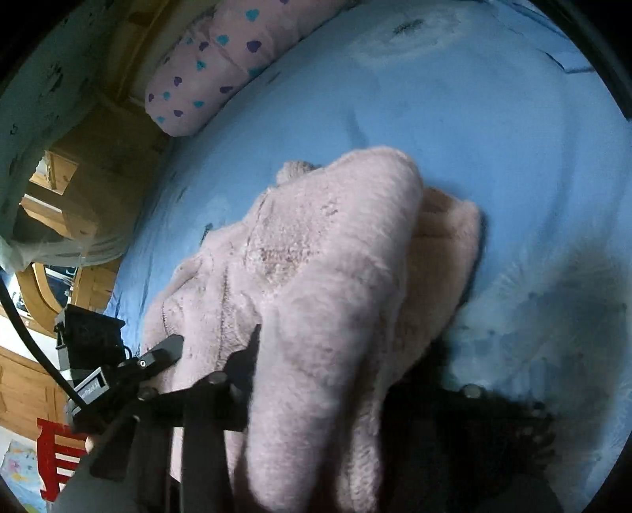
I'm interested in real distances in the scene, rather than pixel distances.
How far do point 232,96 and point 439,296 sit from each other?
33.69 inches

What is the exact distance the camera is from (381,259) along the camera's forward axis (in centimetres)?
7.8

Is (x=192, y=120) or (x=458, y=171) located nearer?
(x=458, y=171)

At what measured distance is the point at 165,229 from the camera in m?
0.521

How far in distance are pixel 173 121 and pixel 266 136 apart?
737mm

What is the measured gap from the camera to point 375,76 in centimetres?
16.7

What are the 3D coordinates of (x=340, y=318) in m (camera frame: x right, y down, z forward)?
(0.010, 0.014, 0.072)

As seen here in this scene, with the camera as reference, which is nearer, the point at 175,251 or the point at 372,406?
the point at 372,406

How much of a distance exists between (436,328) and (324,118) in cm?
20.6

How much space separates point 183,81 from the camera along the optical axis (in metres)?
0.538

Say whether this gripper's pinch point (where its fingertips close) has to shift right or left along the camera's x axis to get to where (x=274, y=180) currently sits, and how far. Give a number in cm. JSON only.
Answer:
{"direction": "left", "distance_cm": 3.1}

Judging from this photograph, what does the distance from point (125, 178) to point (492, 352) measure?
5.076 feet

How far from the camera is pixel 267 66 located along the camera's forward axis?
20.36 inches

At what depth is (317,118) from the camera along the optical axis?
8.11 inches

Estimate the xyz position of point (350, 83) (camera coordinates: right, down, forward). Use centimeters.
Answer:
(4.5, -19.2, 19.1)

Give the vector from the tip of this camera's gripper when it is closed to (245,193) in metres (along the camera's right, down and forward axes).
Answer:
(-0.068, -0.123, 0.126)

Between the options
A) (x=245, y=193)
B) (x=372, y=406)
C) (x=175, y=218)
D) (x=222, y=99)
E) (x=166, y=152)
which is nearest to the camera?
(x=372, y=406)

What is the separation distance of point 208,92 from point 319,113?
655 millimetres

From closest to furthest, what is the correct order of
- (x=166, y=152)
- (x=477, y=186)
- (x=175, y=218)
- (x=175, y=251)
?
1. (x=477, y=186)
2. (x=175, y=251)
3. (x=175, y=218)
4. (x=166, y=152)

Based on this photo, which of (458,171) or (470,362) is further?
(458,171)

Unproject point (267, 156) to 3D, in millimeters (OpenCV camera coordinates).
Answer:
(-43, -130, 250)

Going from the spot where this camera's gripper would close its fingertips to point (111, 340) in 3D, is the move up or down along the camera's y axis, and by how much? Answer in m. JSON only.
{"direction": "down", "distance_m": 0.040}

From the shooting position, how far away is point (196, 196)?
406 mm

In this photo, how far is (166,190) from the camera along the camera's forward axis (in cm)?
80.4

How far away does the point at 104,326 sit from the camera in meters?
0.198

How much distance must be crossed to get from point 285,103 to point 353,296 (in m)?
0.321

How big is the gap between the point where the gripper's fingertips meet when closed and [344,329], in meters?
0.062
